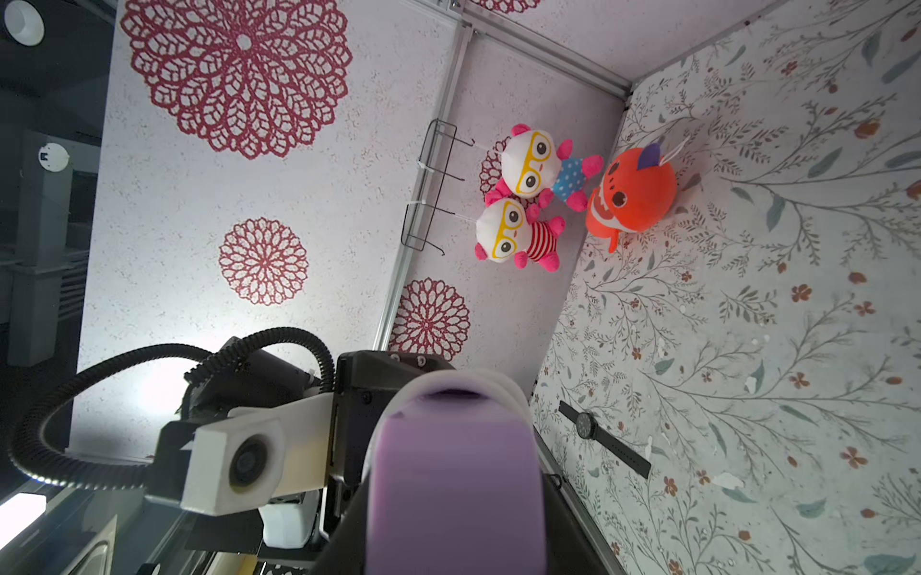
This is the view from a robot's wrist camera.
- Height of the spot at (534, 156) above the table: 7 inches
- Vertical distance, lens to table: 16 inches
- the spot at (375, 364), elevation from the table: 15 inches
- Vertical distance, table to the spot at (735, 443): 0 inches
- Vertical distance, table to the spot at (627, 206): 3 inches
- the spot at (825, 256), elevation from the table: 0 inches
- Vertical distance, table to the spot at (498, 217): 8 inches
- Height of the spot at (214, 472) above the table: 17 inches
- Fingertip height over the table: 14 inches
